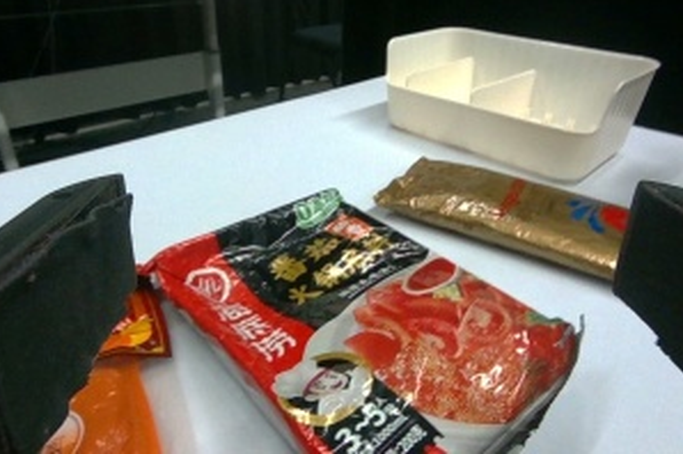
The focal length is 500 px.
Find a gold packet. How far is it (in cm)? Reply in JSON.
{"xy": [519, 214], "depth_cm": 35.0}
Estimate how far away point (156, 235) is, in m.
0.359
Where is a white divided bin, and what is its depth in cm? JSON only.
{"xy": [532, 102], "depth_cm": 54.9}
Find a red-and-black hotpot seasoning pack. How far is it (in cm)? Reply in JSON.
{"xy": [399, 361], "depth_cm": 20.5}
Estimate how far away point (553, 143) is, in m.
0.421
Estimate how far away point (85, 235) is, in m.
0.071
